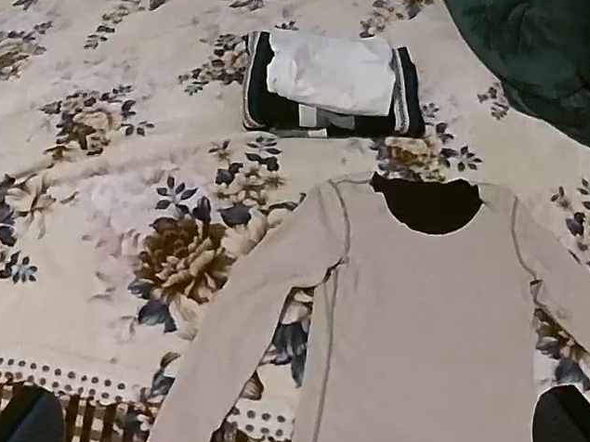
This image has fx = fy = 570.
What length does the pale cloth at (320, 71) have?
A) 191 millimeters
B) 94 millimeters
A) 191 millimeters
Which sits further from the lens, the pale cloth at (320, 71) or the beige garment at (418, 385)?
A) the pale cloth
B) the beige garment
A) the pale cloth
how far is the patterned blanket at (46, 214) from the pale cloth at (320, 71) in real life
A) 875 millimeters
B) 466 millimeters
B) 466 millimeters
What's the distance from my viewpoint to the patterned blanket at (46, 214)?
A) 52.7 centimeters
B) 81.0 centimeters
B) 81.0 centimeters
